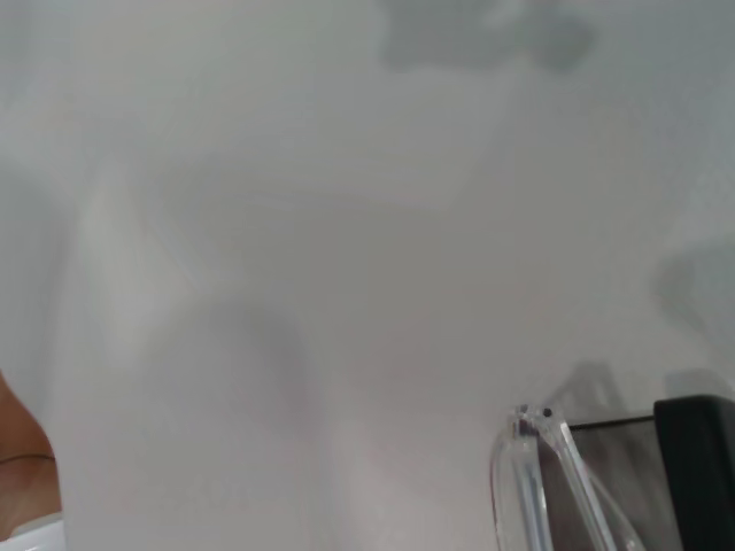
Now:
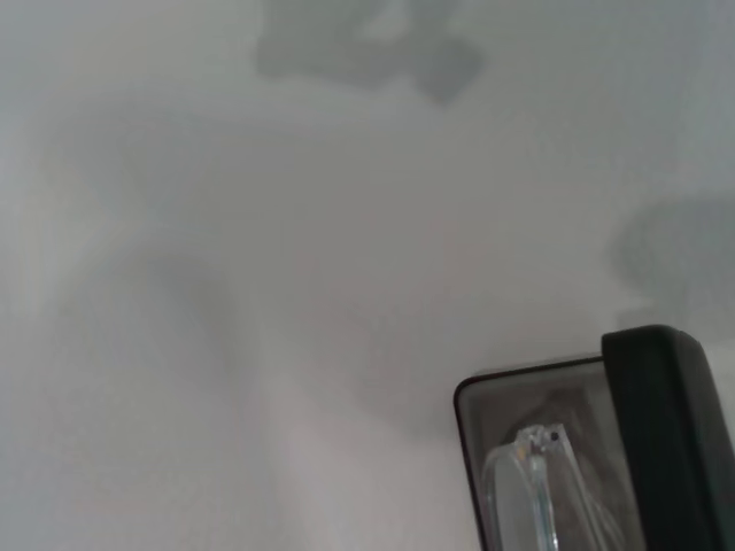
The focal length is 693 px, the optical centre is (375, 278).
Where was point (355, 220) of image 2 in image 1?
[419, 277]
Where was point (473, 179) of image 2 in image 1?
[530, 242]
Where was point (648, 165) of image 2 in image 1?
[696, 235]
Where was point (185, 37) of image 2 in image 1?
[269, 106]
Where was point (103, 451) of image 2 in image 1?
[185, 482]
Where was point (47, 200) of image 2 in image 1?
[142, 250]
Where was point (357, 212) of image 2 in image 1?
[421, 269]
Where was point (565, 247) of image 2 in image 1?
[616, 308]
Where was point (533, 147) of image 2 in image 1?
[587, 214]
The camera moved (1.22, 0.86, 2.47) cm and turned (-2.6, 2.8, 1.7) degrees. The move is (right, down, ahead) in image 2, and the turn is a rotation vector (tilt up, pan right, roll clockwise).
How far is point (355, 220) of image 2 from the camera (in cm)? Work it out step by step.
In image 1: (419, 277)
Lens distortion: small
Corrected for the turn = (419, 277) rotated by (2.6, -2.8, -1.7) degrees = (385, 245)
Disparity in x = 385 - 355 = 30 px
Pixels from centre = 385 - 375 = 10 px
Depth = (focal length * move right - pixels from centre * move ahead) / disparity = (693 * 1.22 - 10 * 2.47) / 30 = (845.46 - 24.7) / 30 = 820.76 / 30 = 27.4 cm
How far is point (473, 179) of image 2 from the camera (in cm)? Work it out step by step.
In image 1: (530, 242)
Lens distortion: small
Corrected for the turn = (530, 242) rotated by (2.6, -2.8, -1.7) degrees = (494, 207)
Disparity in y = 207 - 179 = 28 px
Pixels from centre = 207 - 278 = -71 px
Depth = (focal length * move down - pixels from centre * move ahead) / disparity = (693 * 0.86 - (-71) * 2.47) / 28 = (595.98 - (-175.37)) / 28 = 771.35 / 28 = 27.5 cm
